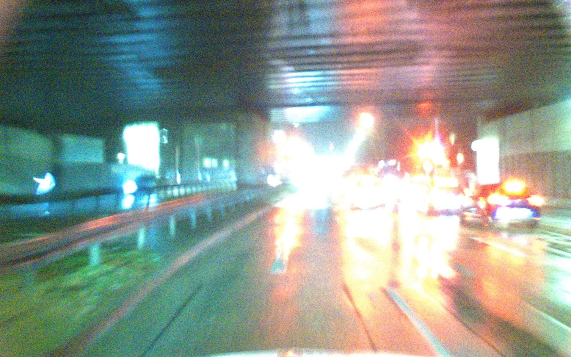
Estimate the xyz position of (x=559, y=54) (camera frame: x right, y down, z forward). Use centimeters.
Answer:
(832, -355, 1483)

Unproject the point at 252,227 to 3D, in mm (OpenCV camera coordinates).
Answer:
(-1123, 1477, 14451)

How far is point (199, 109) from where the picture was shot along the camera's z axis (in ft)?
96.6

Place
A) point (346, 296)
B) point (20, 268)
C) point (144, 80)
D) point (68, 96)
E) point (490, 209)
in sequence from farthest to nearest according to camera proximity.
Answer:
point (68, 96)
point (144, 80)
point (490, 209)
point (346, 296)
point (20, 268)

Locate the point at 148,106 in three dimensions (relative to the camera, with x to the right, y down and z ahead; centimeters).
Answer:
(-763, -356, 2588)

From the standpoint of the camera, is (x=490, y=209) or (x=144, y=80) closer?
(x=490, y=209)

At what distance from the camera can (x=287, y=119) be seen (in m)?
32.9

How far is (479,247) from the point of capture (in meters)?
10.8

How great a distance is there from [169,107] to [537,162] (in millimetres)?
19650

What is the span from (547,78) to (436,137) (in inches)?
1543

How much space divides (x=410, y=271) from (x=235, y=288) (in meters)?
3.06

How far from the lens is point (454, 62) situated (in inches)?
615

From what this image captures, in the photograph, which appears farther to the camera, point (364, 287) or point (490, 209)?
point (490, 209)

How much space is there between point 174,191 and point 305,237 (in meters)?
18.3

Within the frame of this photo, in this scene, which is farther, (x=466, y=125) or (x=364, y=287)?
(x=466, y=125)

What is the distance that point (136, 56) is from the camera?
48.8ft

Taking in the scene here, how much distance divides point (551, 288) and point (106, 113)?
28939mm

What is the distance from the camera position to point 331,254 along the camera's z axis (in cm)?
994

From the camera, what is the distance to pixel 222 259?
29.7 ft

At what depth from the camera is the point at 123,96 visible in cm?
2248

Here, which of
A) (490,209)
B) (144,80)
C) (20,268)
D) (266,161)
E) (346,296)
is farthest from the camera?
(266,161)

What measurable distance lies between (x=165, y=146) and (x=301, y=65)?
65.2 metres

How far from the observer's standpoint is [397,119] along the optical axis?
33375 millimetres
